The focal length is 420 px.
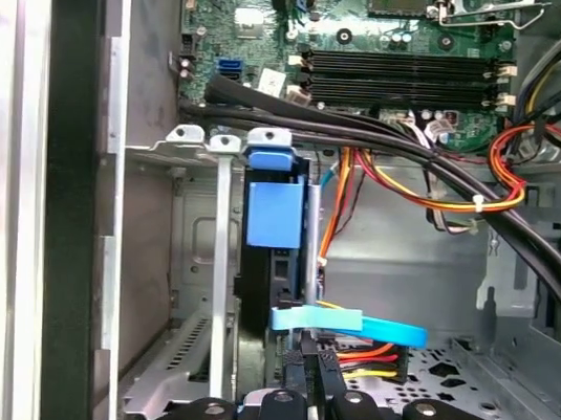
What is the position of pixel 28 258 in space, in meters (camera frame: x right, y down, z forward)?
(-0.203, 0.039, 0.334)

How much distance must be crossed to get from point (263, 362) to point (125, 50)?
137 mm

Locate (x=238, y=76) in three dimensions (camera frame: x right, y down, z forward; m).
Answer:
(-0.030, -0.097, 0.300)

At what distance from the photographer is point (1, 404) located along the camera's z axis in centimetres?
34.0

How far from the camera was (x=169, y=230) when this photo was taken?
0.317m

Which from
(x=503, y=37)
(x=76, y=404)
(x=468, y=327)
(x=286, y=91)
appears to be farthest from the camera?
(x=468, y=327)

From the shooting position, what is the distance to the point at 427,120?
0.295 meters

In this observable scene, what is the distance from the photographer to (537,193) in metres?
0.268

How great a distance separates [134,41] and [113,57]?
0.066 meters

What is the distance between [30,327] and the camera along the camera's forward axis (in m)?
0.337

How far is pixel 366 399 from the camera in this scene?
0.106m

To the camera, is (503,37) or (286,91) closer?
(286,91)

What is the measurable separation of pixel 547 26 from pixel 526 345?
226 millimetres

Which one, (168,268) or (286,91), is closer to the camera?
(286,91)

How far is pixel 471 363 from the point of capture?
280mm

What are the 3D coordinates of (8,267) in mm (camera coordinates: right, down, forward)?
(-219, 47, 335)

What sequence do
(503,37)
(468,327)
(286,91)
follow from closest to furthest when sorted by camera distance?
(286,91)
(503,37)
(468,327)

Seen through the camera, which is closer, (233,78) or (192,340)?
(192,340)

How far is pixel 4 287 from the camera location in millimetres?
335

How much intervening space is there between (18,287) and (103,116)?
252mm

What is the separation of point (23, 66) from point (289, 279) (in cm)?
29.6

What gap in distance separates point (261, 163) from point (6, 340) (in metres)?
0.304

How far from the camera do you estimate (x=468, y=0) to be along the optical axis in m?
0.294
